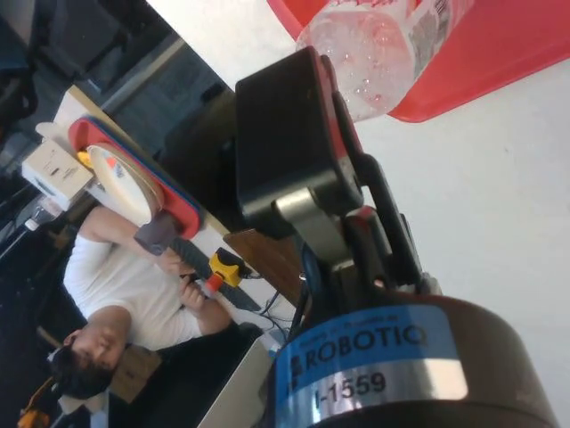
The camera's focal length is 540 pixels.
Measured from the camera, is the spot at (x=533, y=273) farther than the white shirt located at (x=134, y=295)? no
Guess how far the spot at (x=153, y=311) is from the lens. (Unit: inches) 76.7 inches
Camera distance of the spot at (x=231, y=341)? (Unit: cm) 205.1 centimeters
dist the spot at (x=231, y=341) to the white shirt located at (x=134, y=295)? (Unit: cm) 39.7 centimeters
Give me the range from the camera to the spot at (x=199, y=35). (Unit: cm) 66.4 centimeters
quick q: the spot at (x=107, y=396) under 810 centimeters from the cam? yes
